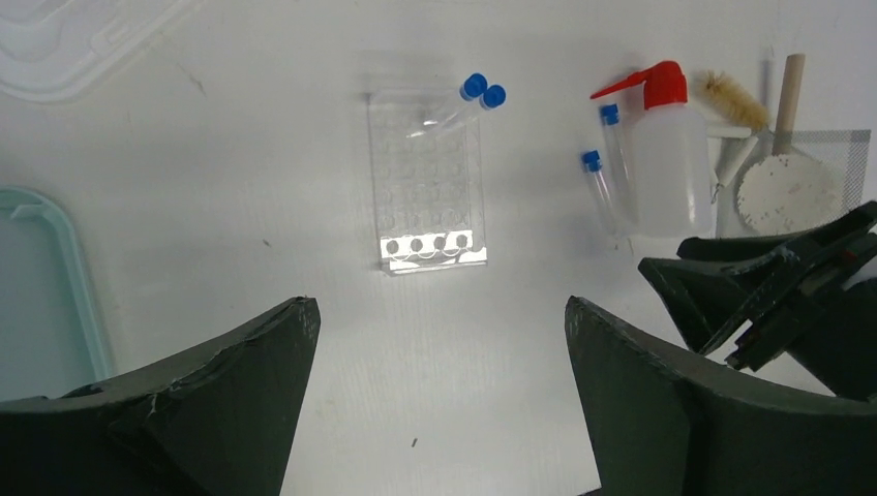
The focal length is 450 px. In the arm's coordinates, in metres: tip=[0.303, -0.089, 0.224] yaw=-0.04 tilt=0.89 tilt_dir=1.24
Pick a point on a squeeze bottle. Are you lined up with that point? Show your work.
Squeeze bottle: pixel (668, 134)
Going straight down, the gripper lands at: (354, 265)
Gap right in the image ≈ 0.253 m
Gap up in the image ≈ 0.108 m
Image right, in the arm's axes = (cos(yaw), sin(yaw)) = (cos(-0.04), sin(-0.04)) = (0.999, -0.040)
Image up, in the arm's axes = (-sin(yaw), cos(yaw)) = (0.040, 0.999)
Move = gap right * image right + gap up * image up = 0.253 * (0.999, -0.040) + 0.108 * (0.040, 0.999) = (0.257, 0.098) m
Goal = tip + move = (0.303, -0.089) + (0.257, 0.098) = (0.560, 0.009) m
Distance to move = sqrt(0.257^2 + 0.098^2) = 0.275 m
Lined up (within 0.02 m)? 0.275 >= 0.02, so no
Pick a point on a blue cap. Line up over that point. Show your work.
Blue cap: pixel (610, 109)
Going straight down, the gripper lands at: (354, 265)
Gap right in the image ≈ 0.222 m
Gap up in the image ≈ 0.135 m
Image right, in the arm's axes = (cos(yaw), sin(yaw)) = (cos(-0.04), sin(-0.04)) = (0.999, -0.040)
Image up, in the arm's axes = (-sin(yaw), cos(yaw)) = (0.040, 0.999)
Move = gap right * image right + gap up * image up = 0.222 * (0.999, -0.040) + 0.135 * (0.040, 0.999) = (0.227, 0.126) m
Goal = tip + move = (0.303, -0.089) + (0.227, 0.126) = (0.530, 0.037) m
Distance to move = sqrt(0.227^2 + 0.126^2) = 0.260 m
Lined up already (within 0.02 m)? 0.260 >= 0.02, so no
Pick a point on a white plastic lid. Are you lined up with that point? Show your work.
White plastic lid: pixel (68, 38)
Going straight down, the gripper lands at: (354, 265)
Gap right in the image ≈ -0.172 m
Gap up in the image ≈ 0.140 m
Image right, in the arm's axes = (cos(yaw), sin(yaw)) = (cos(-0.04), sin(-0.04)) = (0.999, -0.040)
Image up, in the arm's axes = (-sin(yaw), cos(yaw)) = (0.040, 0.999)
Move = gap right * image right + gap up * image up = -0.172 * (0.999, -0.040) + 0.140 * (0.040, 0.999) = (-0.166, 0.147) m
Goal = tip + move = (0.303, -0.089) + (-0.166, 0.147) = (0.137, 0.058) m
Distance to move = sqrt((-0.166)^2 + 0.147^2) = 0.222 m
Lined up (within 0.02 m)? 0.222 >= 0.02, so no
